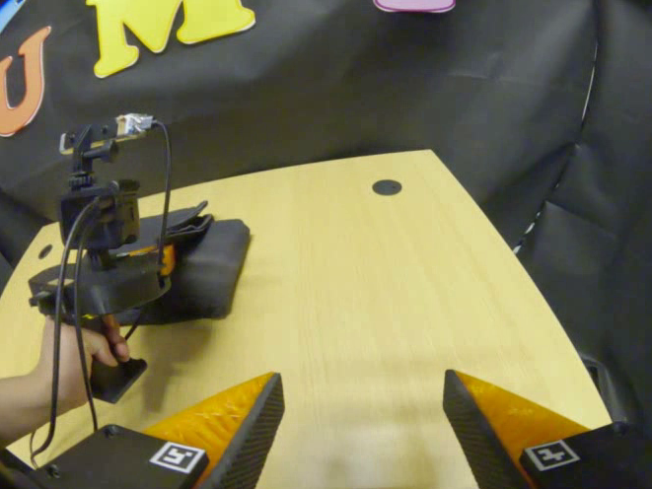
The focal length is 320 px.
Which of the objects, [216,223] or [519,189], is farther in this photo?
[519,189]

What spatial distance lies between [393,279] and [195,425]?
29.3cm

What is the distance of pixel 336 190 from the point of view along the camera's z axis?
510mm

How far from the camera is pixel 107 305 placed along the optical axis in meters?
0.174

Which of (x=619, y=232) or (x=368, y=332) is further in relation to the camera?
(x=619, y=232)

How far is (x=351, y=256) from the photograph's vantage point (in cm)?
39.1

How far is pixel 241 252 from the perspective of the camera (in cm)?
41.6

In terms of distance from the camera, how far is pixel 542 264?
0.804 meters

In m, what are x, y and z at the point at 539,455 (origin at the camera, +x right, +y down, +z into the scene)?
(0.059, 0.070, 0.054)

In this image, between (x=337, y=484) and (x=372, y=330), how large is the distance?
178 millimetres

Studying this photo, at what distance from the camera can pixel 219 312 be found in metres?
0.345

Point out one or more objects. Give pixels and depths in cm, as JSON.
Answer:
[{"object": "jeans", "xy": [213, 266], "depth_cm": 37.7}]

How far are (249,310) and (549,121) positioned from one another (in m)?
0.722

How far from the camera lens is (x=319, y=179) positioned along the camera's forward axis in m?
0.545

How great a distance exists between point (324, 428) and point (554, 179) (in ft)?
2.698

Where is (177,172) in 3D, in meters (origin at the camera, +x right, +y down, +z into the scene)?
(-0.310, -0.168, 0.584)

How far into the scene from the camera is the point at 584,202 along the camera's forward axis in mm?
602

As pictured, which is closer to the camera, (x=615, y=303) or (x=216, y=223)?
(x=216, y=223)
